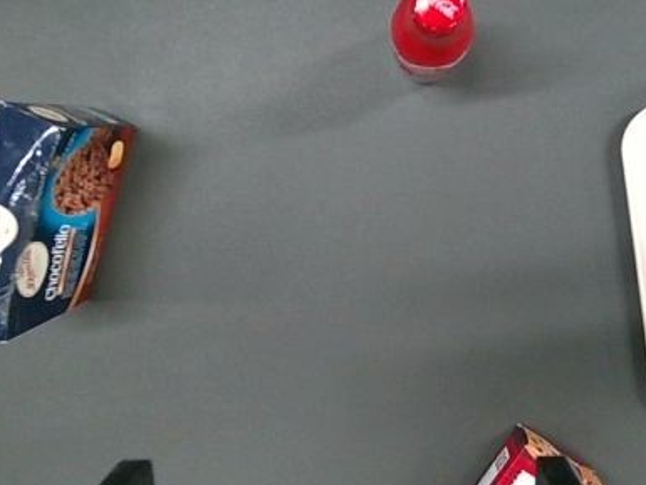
What planar move lines the claw up with the cookie box at pixel 39,224, no forward motion?
1) left by 19.3 cm, down by 3.1 cm 2) left by 19.3 cm, up by 3.1 cm 3) right by 19.3 cm, up by 3.1 cm 4) right by 19.3 cm, down by 3.1 cm
Answer: 2)
If we only count the gripper's forward direction, how far is the cookie box at pixel 39,224 from the fingertips?
1) 14.6 cm 2) 23.1 cm
Answer: 2)
